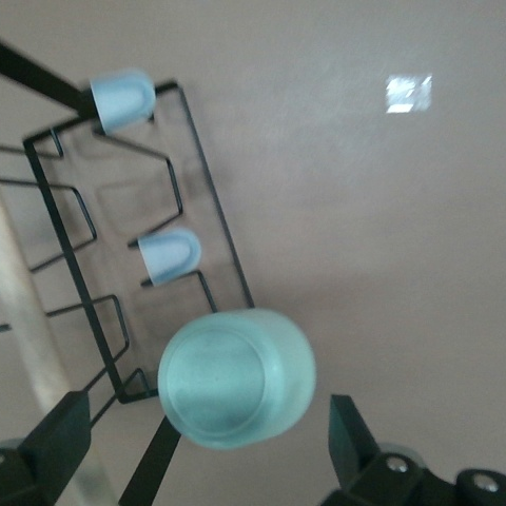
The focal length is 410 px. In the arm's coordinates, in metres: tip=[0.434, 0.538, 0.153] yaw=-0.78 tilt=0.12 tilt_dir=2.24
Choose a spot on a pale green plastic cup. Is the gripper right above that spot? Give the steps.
Pale green plastic cup: pixel (238, 373)
Going straight down, the gripper lands at: (222, 376)
Offset right in the picture ≈ 0.007 m
Offset up in the picture ≈ 0.001 m
Picture right, in the arm's axes = (cos(yaw), sin(yaw)) = (cos(-0.78), sin(-0.78)) = (0.711, -0.703)
Picture up, in the arm's axes = (-sin(yaw), cos(yaw)) = (0.703, 0.711)
Move = offset right × picture right + offset up × picture up = 0.007 × (0.711, -0.703) + 0.001 × (0.703, 0.711) = (0.006, -0.004) m
New position = tip + move = (0.434, 0.538) + (0.006, -0.004) = (0.440, 0.534) m
Distance to move = √(0.006² + (-0.004)²) = 0.007 m
Lined up (within 0.02 m)? 0.007 < 0.02, so yes
